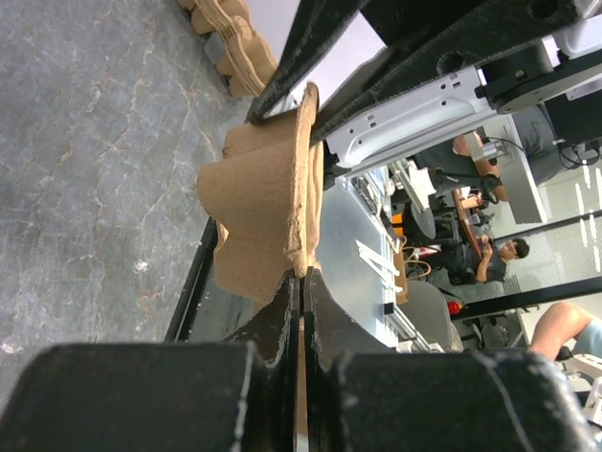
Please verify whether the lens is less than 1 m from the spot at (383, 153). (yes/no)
yes

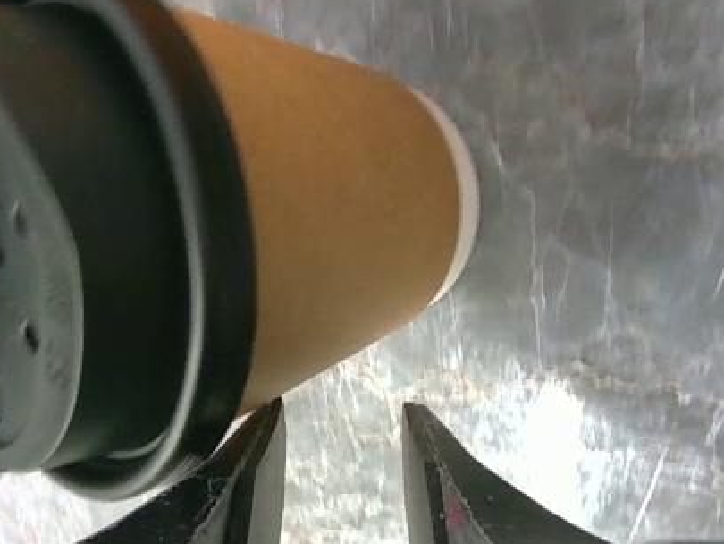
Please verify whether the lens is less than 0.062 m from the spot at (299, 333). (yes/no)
no

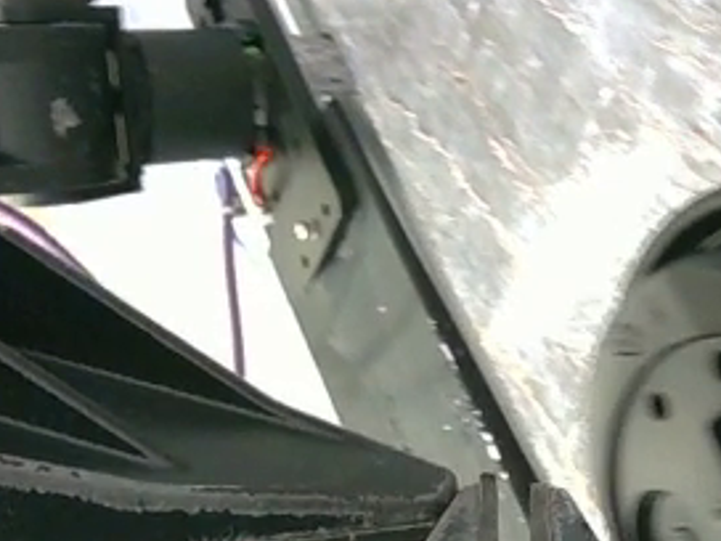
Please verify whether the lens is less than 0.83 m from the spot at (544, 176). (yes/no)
yes

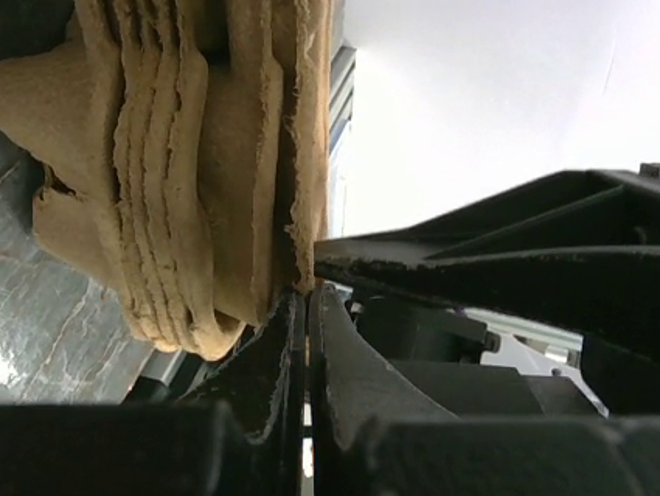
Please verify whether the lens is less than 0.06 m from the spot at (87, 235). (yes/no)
no

